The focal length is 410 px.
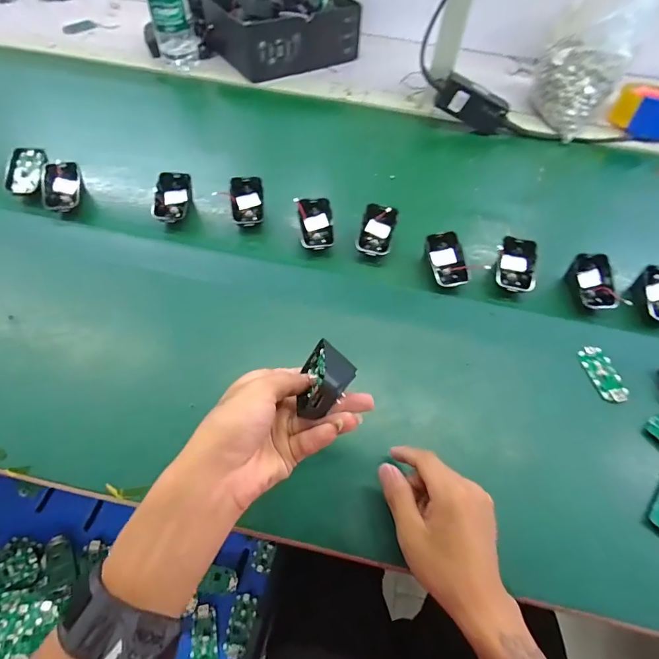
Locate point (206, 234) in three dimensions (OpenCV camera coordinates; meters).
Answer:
(-0.169, -0.130, 0.564)

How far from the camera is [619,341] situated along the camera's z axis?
470 mm

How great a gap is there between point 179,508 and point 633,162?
3.094 feet

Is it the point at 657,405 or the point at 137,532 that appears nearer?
the point at 137,532

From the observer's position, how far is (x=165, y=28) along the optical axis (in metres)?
0.71

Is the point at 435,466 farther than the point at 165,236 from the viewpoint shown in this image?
No

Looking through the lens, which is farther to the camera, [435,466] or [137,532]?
[435,466]

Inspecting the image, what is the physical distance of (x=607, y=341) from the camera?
0.47 m

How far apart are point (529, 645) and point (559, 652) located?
0.32 meters

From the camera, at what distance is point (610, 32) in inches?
23.47

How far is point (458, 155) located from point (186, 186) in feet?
1.48

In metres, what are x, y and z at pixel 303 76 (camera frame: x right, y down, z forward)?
(-0.050, -0.482, 0.782)

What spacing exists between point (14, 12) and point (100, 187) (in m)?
0.65

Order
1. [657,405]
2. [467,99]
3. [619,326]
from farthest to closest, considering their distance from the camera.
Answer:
[467,99] → [619,326] → [657,405]

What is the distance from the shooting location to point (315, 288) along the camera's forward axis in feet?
1.82

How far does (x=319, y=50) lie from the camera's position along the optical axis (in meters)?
0.76

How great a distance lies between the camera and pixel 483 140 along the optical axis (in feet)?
2.32

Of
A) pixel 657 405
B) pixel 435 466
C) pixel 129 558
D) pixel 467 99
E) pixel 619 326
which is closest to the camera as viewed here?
pixel 129 558

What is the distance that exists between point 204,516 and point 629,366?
462 millimetres

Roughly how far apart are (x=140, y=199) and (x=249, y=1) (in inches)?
17.86

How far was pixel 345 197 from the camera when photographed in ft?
2.53

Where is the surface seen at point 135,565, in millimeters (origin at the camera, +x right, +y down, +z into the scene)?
(-115, 140, 243)

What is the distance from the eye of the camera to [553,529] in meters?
0.50
